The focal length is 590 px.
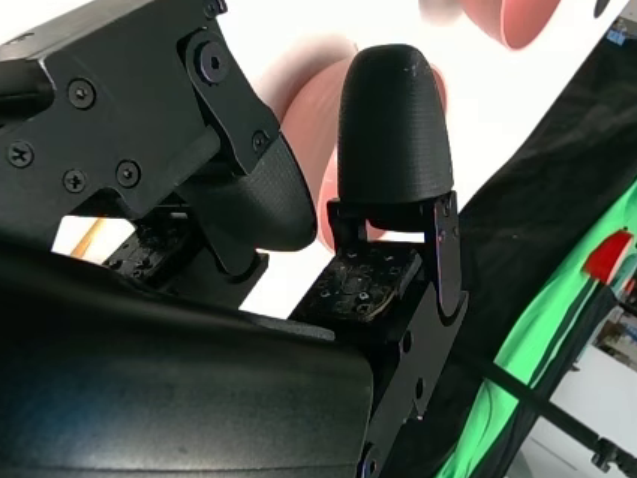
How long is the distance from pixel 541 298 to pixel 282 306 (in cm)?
55.8

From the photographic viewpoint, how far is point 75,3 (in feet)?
0.69

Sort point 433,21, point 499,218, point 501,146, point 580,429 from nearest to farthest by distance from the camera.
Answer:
1. point 433,21
2. point 501,146
3. point 580,429
4. point 499,218

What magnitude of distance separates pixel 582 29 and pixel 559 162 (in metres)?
0.31

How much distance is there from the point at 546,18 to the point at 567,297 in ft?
1.93

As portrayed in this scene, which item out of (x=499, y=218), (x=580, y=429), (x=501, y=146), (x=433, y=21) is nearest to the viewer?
(x=433, y=21)

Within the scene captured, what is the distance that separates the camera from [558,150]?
2.995 ft

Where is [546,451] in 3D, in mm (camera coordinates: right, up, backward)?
(578, -543, -1458)

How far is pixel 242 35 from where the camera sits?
10.98 inches

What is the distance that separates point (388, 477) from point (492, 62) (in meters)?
0.67

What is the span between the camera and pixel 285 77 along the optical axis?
31.7 cm

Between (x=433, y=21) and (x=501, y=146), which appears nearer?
(x=433, y=21)

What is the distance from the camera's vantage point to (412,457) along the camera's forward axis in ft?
3.02

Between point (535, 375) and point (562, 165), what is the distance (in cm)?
36.3

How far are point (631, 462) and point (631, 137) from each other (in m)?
0.51

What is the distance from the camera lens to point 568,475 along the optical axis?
142.1 centimetres

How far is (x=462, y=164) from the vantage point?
0.57m

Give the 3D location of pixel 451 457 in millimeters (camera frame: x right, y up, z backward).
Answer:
(210, -344, -920)

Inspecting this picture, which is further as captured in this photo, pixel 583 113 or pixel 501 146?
pixel 583 113

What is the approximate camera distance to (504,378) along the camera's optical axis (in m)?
0.89

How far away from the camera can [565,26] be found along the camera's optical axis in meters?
0.59

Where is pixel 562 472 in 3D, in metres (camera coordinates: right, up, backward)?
(0.608, -0.585, -1.424)
